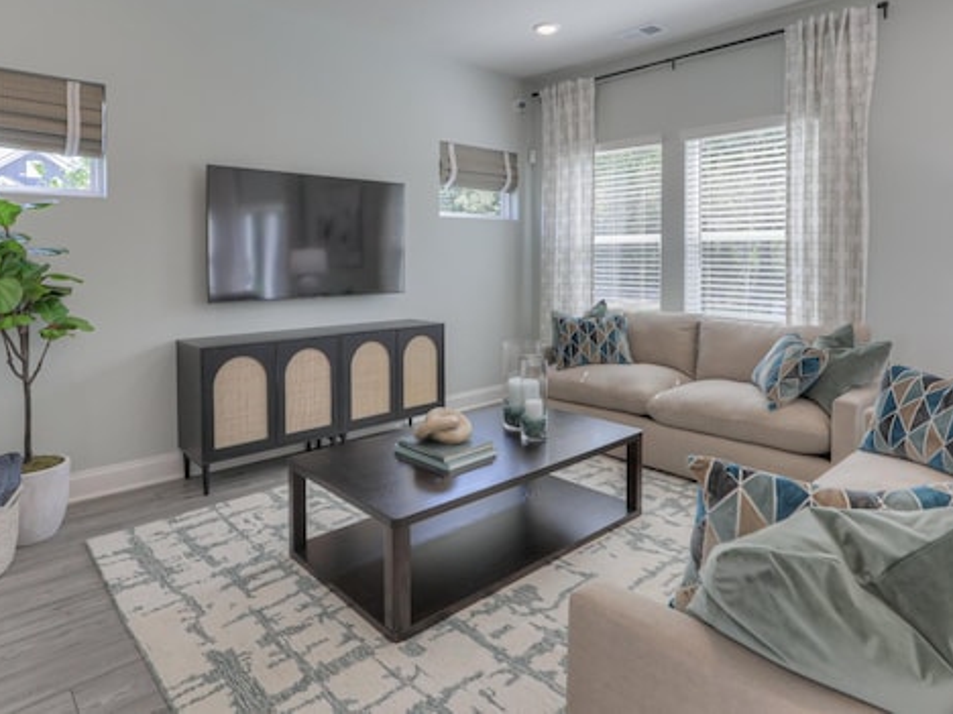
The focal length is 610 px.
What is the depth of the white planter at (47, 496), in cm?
260.5
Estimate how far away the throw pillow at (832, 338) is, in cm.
317.6
